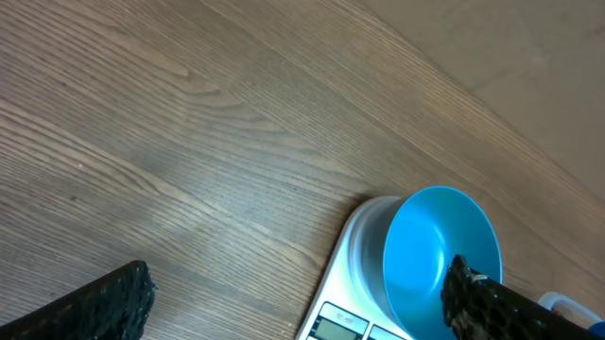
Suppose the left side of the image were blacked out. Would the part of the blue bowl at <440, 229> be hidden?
No.

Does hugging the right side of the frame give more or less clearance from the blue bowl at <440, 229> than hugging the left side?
Less.

